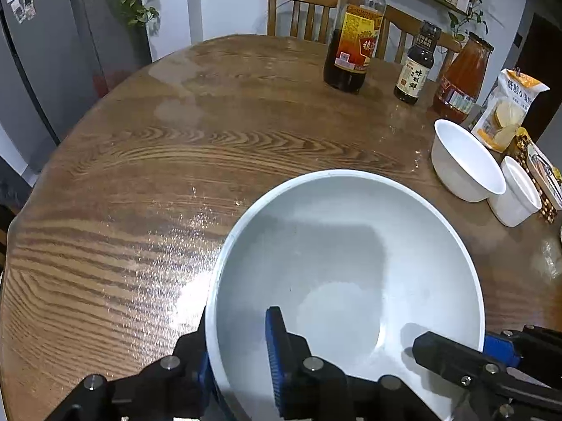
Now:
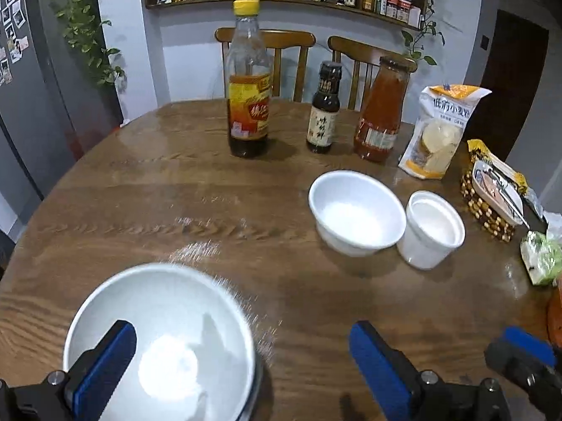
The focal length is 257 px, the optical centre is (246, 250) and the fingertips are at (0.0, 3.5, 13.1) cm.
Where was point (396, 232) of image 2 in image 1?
[501, 186]
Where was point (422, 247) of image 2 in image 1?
[516, 205]
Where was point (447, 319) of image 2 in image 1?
[522, 277]
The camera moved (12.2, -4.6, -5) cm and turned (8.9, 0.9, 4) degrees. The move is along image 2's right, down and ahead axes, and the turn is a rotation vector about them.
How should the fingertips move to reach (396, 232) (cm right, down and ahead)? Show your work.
Same point in image 1: (501, 186)
Lens distortion: too large to triangulate
Depth by eye ≈ 24.8 cm
Right of the camera ≈ 16.5 cm
Down from the camera ≈ -2.0 cm
Offset = (right, down, depth) − fingertips = (16.5, -2.0, 24.8) − (0.0, 3.5, 13.1) = (16.5, -5.5, 11.7) cm
Between the fingers? no
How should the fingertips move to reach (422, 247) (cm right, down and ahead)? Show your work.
Same point in image 1: (516, 205)
Lens distortion: too large to triangulate
Depth by eye ≈ 23.6 cm
Right of the camera ≈ 19.5 cm
Down from the camera ≈ -0.3 cm
Offset = (right, down, depth) − fingertips = (19.5, -0.3, 23.6) − (0.0, 3.5, 13.1) = (19.5, -3.8, 10.5) cm
Between the fingers? no
